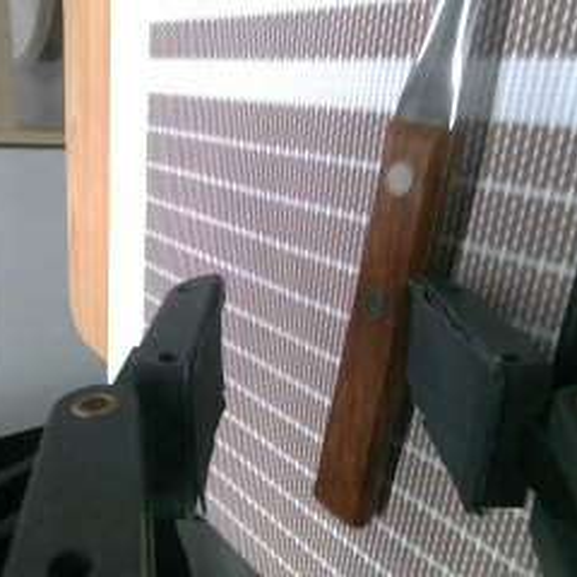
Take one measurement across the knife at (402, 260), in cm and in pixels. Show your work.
Real span ≈ 1.1 cm
Edge pixels: (364, 253), (425, 265)
Span in the image = √((425 - 364)² + (265 - 253)²) = 62 px
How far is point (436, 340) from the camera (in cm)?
8.0
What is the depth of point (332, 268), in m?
0.14
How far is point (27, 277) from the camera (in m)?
1.16
